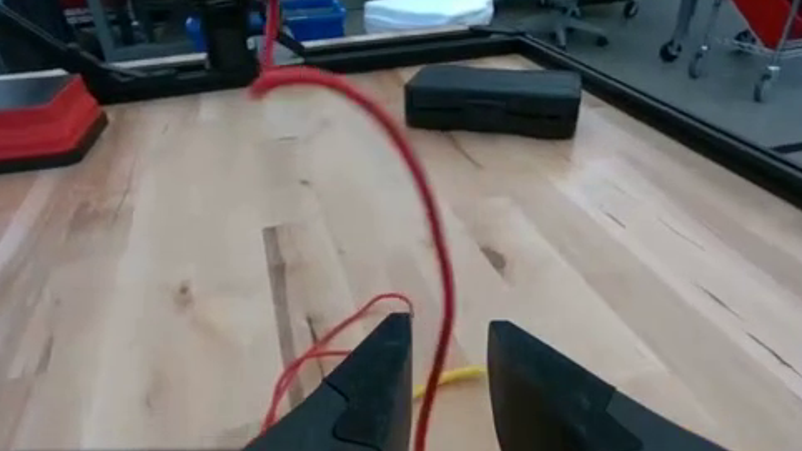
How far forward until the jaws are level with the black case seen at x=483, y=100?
40.2 centimeters

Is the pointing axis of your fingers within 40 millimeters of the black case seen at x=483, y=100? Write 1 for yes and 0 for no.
0

